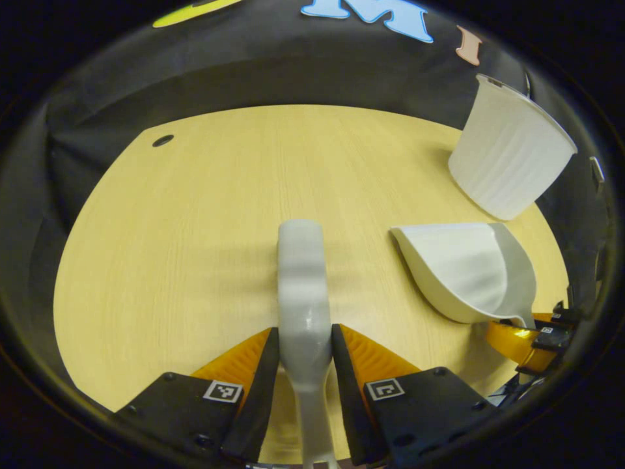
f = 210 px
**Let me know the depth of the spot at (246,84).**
Approximately 0.374 metres.

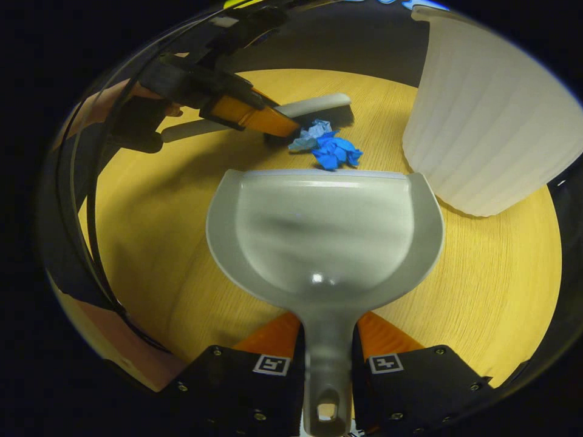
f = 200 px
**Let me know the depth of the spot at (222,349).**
Approximately 0.071 metres.

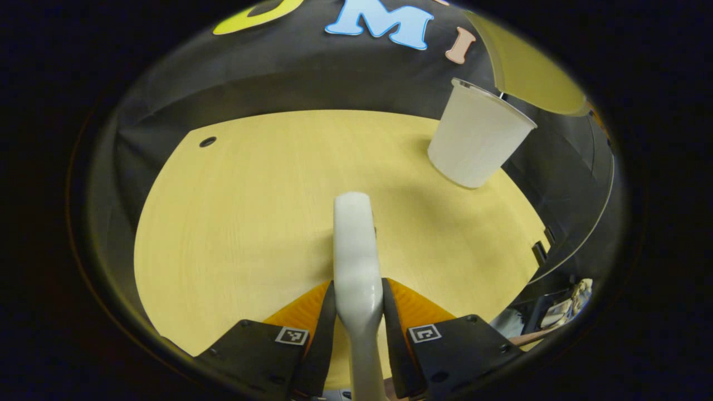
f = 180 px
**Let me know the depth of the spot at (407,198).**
Approximately 0.363 metres.

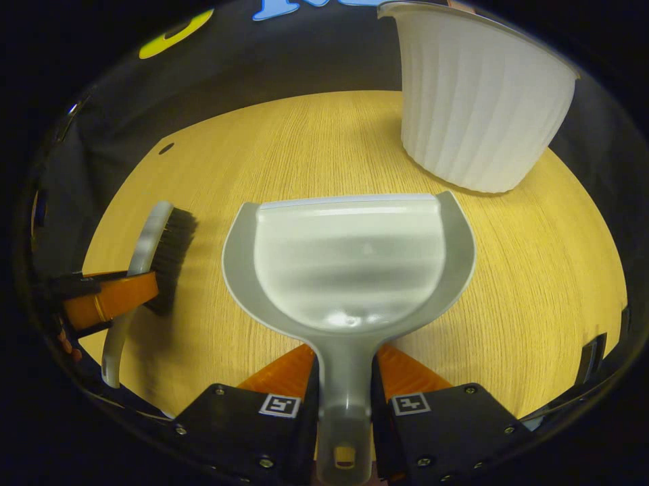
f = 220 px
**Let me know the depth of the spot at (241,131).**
Approximately 0.321 metres.

